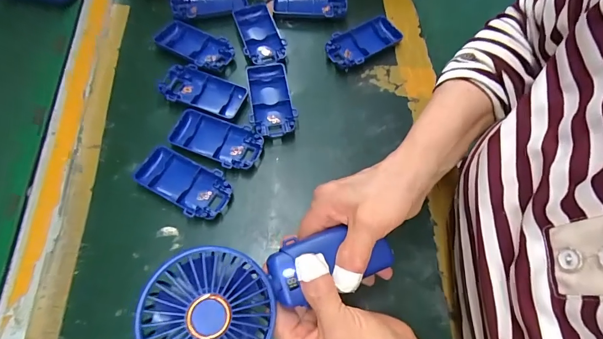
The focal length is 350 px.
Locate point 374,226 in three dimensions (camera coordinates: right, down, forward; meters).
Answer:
(0.049, 0.039, 0.237)

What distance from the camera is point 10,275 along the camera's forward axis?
31.2cm

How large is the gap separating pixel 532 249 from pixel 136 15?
1.634ft

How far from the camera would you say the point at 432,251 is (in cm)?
33.6

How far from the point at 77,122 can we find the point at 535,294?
429 mm

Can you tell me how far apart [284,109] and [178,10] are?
21.2 cm

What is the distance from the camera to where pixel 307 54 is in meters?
0.442

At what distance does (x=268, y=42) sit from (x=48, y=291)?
34.2cm

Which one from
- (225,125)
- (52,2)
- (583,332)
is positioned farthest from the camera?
(52,2)

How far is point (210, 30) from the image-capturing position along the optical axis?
43.9cm

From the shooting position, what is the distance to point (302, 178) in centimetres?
36.5

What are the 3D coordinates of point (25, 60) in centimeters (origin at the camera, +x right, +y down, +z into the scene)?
(-35.9, -14.2, 45.7)

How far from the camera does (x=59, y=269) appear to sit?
0.314 meters

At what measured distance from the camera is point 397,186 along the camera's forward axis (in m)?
0.244

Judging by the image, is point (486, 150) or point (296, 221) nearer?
point (486, 150)

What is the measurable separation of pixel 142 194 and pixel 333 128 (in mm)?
211

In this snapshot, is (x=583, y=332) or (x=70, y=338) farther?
(x=70, y=338)

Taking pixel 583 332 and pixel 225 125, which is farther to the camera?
pixel 225 125

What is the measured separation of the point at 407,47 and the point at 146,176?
0.344 m

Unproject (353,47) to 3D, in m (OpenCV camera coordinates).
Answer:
(0.063, -0.149, 0.430)

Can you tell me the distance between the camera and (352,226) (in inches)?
9.66

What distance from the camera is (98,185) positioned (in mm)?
352

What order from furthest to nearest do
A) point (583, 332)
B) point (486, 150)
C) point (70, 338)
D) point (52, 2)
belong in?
point (52, 2) > point (70, 338) > point (486, 150) > point (583, 332)
